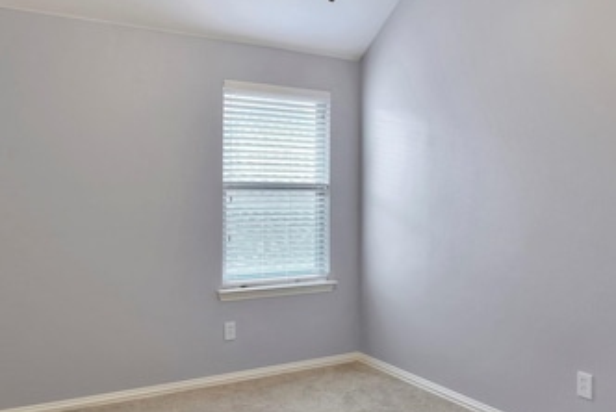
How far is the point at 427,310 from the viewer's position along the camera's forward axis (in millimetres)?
3927

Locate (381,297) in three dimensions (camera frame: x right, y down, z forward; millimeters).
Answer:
(542, 678, 4413)

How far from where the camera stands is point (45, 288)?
3562mm

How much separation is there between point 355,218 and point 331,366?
1.13 m

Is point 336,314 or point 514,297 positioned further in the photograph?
point 336,314

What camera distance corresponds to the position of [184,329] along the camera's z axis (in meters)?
3.98

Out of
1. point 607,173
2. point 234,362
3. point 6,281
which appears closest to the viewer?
point 607,173

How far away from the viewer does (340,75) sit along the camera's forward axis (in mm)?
4563

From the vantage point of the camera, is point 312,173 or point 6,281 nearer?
point 6,281

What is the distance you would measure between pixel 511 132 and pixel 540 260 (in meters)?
0.72

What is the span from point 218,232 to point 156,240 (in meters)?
0.42

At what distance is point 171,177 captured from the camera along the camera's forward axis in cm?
393

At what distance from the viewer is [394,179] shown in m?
4.26

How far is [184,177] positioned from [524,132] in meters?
2.13

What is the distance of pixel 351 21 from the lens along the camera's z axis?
4.21 metres

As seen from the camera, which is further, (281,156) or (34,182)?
(281,156)

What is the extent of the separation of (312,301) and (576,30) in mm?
2536

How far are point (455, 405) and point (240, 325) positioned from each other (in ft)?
4.99

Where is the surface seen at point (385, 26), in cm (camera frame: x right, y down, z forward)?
(56, -129, 431)

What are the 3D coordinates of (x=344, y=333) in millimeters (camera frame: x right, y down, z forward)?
(281, 980, 4614)

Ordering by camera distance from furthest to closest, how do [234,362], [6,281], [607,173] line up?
1. [234,362]
2. [6,281]
3. [607,173]

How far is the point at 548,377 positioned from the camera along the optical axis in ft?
10.2

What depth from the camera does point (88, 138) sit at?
3664 millimetres
